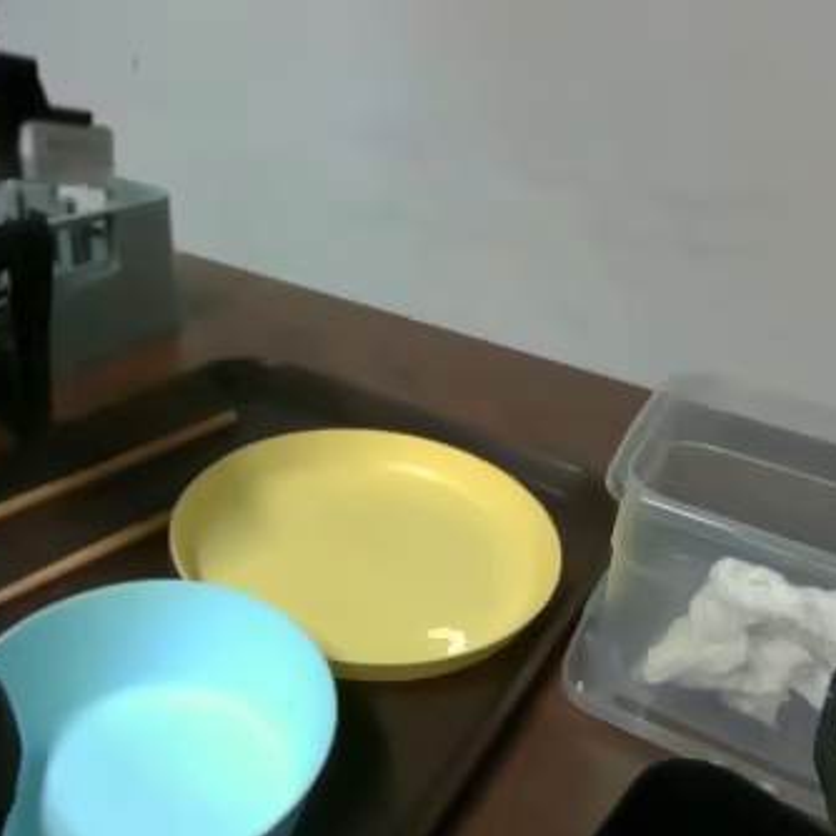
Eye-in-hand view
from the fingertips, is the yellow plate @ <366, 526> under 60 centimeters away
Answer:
yes
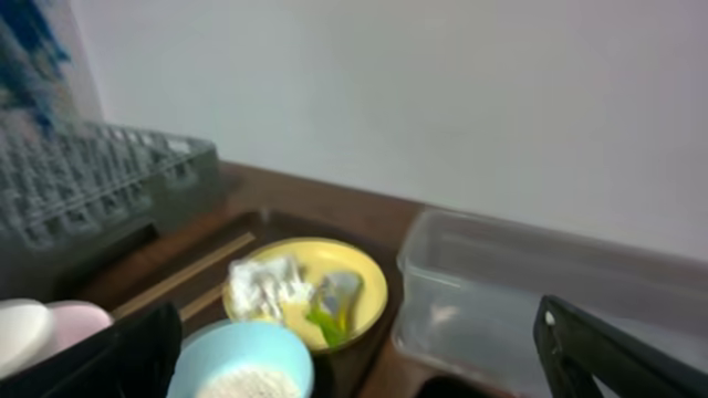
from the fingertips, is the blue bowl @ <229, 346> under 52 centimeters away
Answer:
yes
